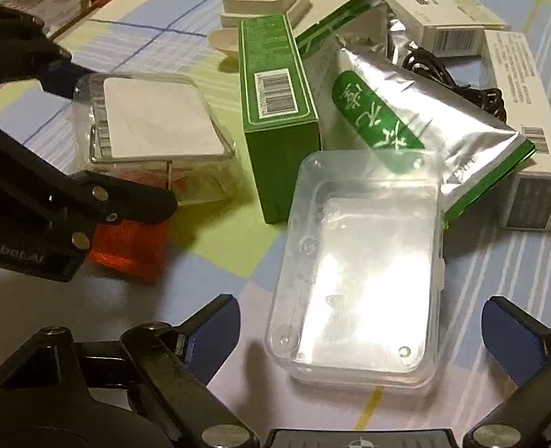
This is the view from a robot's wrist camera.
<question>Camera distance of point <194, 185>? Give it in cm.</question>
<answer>~21.6 cm</answer>
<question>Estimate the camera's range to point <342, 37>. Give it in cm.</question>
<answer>~23.8 cm</answer>
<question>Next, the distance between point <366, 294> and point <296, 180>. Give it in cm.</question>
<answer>~5.4 cm</answer>
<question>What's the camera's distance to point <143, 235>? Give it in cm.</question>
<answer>~21.1 cm</answer>
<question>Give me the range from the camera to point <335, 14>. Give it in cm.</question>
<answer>~27.7 cm</answer>
